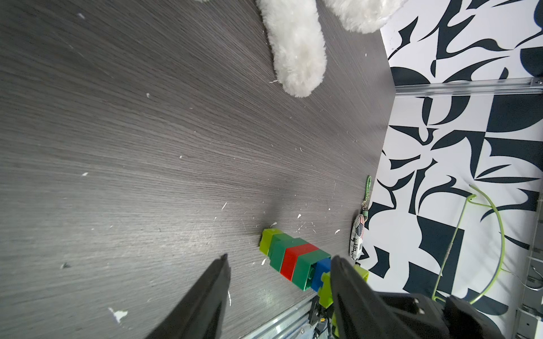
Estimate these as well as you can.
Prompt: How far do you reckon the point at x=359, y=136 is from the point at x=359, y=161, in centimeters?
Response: 7.7 centimeters.

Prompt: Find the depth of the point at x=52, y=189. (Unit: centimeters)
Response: 13.0 centimeters.

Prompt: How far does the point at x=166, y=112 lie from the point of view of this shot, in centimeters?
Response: 17.3 centimeters.

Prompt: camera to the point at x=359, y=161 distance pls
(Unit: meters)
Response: 0.596 meters.

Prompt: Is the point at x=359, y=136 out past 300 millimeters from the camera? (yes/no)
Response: Yes.

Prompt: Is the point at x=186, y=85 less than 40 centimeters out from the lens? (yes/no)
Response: Yes.

